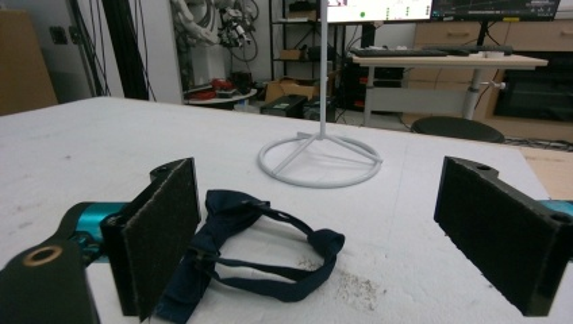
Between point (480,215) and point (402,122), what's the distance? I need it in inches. about 99.6 in
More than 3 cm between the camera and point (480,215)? yes
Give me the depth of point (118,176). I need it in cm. about 30.4 cm
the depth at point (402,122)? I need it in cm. about 242.0 cm
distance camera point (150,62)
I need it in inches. about 95.6 in
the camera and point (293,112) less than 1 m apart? no
